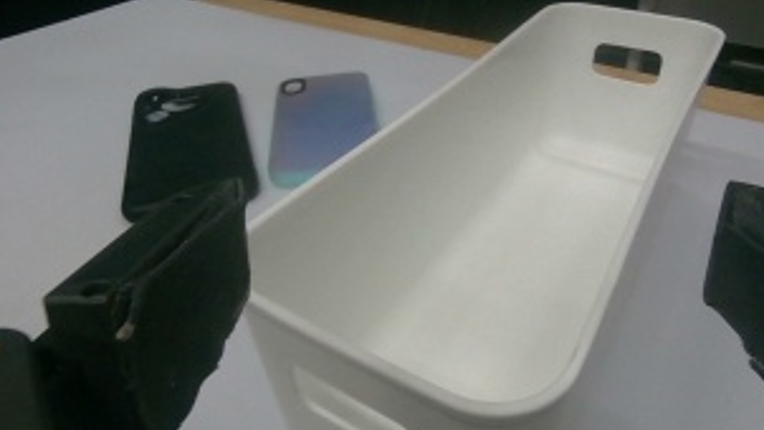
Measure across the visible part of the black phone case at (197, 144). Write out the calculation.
Physical size ≈ 7.6 cm
Endpoints: (128, 157), (247, 136)
Apparent size = √((247 − 128)² + (157 − 136)²) = 121 px
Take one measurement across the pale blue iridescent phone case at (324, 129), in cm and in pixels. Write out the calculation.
Physical size ≈ 7.4 cm
Endpoints: (275, 135), (378, 124)
Apparent size = √((378 − 275)² + (135 − 124)²) = 104 px
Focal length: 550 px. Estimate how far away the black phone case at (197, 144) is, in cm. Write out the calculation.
Depth = focal length × physical size ÷ apparent size = 550 × 7.6 ÷ 121 = 34.5 cm
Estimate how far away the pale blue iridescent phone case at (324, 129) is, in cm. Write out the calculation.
Depth = focal length × physical size ÷ apparent size = 550 × 7.4 ÷ 104 = 39.1 cm
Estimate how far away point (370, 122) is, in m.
0.402
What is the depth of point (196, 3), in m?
0.659
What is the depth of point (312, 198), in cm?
17.8
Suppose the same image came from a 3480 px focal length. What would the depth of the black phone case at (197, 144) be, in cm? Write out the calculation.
Depth = focal length × physical size ÷ apparent size = 3480 × 7.6 ÷ 121 = 218.6 cm
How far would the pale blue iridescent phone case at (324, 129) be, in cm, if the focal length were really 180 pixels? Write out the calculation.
Depth = focal length × physical size ÷ apparent size = 180 × 7.4 ÷ 104 = 12.8 cm
